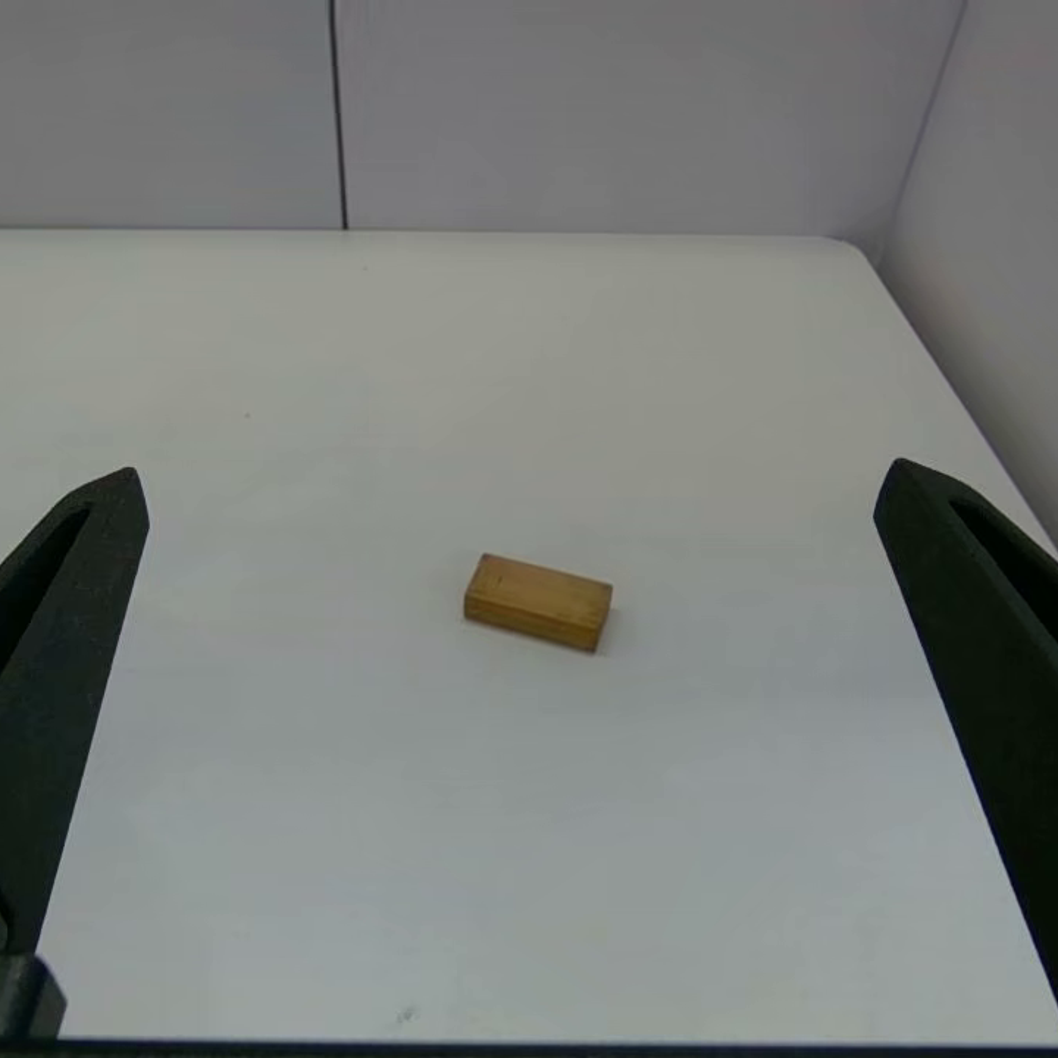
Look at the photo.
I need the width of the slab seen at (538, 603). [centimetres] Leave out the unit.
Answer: 2.9
